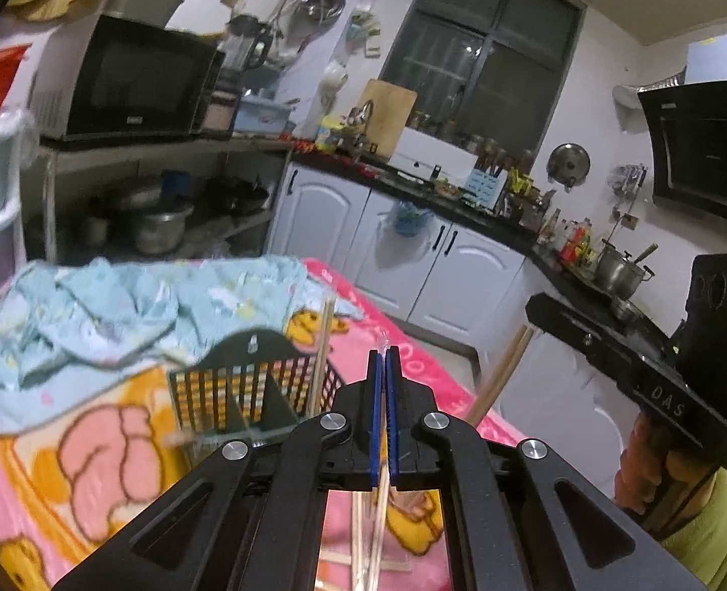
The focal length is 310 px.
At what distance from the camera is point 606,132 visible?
137.9 cm

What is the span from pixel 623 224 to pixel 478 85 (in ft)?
4.208

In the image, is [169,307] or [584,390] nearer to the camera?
[169,307]

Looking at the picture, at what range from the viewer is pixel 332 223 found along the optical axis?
1489 millimetres

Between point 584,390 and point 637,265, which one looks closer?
point 584,390

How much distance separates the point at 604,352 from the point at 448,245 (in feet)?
4.498

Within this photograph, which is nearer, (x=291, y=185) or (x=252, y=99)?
(x=252, y=99)

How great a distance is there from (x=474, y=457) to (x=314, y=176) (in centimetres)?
149.6

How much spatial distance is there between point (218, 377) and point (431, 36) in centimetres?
233.3

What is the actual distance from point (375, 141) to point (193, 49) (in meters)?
1.400

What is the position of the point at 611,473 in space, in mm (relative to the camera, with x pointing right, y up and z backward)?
(591, -440, -480)

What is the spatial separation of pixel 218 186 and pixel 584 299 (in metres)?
1.546

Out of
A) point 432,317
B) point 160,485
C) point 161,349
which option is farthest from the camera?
point 432,317

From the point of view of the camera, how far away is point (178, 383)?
0.812 feet

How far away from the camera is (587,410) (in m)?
0.651

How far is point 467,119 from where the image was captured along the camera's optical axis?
1714 millimetres

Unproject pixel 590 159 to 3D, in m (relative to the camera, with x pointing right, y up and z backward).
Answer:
(1.481, 0.888, -1.493)

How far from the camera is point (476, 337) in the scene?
162.3 cm

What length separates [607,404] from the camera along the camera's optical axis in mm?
584

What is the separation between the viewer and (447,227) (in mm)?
1394

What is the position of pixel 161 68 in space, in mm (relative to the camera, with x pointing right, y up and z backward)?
(-464, 501, -447)

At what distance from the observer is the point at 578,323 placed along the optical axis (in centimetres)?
13.4

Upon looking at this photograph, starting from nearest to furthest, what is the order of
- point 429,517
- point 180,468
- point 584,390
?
point 180,468, point 429,517, point 584,390
